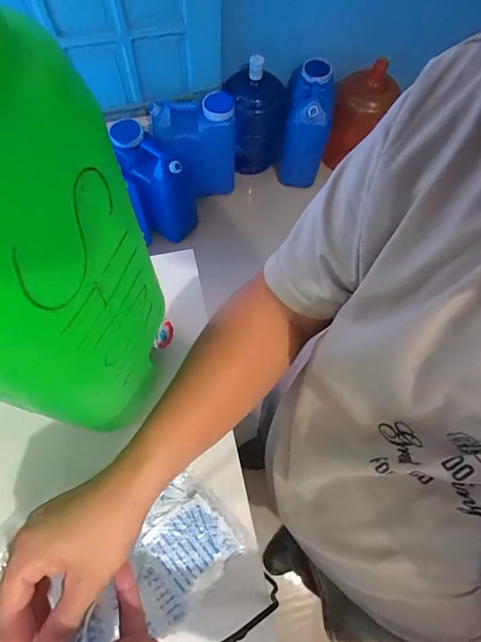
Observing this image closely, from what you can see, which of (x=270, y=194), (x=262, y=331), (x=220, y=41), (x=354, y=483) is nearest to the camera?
(x=354, y=483)

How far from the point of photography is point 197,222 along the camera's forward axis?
1.63 m

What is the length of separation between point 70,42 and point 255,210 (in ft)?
3.15

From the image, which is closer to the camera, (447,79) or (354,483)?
(447,79)

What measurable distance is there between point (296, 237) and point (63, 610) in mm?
338

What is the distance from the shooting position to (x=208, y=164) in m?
1.44

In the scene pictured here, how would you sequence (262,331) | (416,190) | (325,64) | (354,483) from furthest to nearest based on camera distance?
(325,64) → (262,331) → (354,483) → (416,190)

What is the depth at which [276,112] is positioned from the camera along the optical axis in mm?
1495

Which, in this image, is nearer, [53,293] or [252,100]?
[53,293]

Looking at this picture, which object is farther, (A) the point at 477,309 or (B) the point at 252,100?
(B) the point at 252,100

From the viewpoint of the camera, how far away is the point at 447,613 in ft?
0.88

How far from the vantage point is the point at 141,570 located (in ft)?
1.27

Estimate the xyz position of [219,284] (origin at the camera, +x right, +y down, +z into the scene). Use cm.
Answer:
(-10.8, -18.7, 184.7)

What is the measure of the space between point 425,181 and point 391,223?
1.22 inches

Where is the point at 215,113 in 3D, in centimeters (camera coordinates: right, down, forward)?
(-9.1, -74.1, 129.4)

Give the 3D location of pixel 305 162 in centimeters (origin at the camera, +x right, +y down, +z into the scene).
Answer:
(29.4, -72.5, 166.7)

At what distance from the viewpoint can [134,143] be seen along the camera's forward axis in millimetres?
1251

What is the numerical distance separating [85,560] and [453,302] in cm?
30.3

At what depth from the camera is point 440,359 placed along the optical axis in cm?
22.6

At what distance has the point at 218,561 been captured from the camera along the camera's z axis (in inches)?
15.84

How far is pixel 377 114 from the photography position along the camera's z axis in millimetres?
1438

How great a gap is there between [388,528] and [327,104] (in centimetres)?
152.2

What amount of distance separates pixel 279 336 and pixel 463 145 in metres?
0.22
